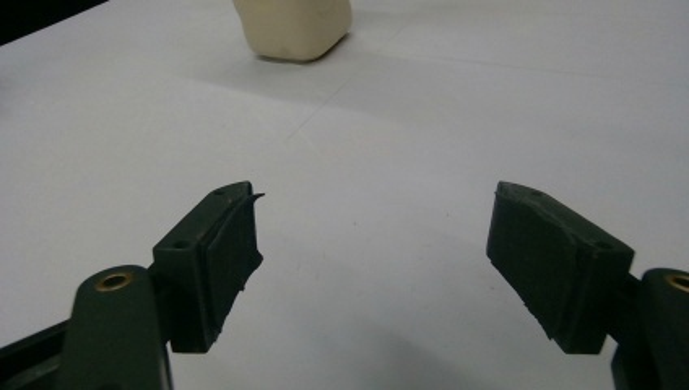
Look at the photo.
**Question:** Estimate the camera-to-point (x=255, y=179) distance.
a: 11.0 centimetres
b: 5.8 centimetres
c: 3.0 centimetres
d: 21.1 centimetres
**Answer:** d

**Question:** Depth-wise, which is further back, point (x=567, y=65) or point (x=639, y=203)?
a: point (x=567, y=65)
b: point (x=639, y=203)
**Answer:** a

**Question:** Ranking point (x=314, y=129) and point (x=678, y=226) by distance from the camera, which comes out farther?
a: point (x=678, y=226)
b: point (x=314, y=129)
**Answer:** b

